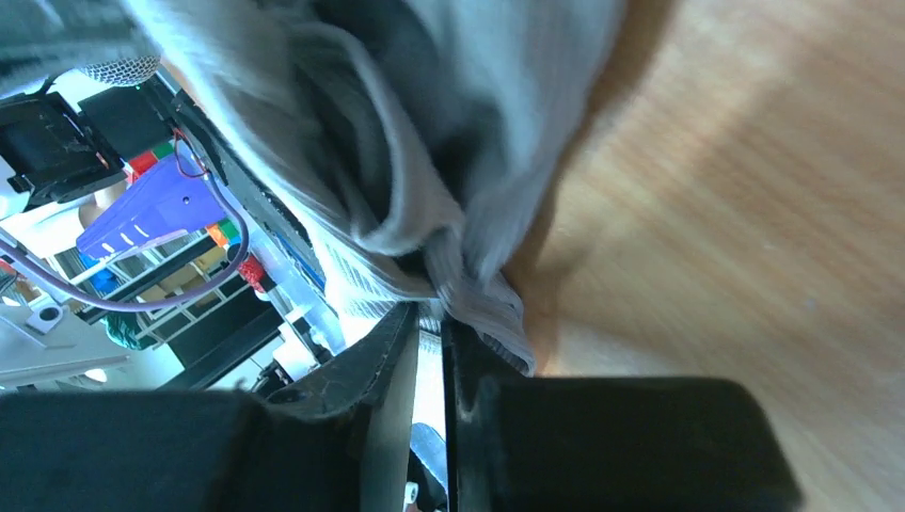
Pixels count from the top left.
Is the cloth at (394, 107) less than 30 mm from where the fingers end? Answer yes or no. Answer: no
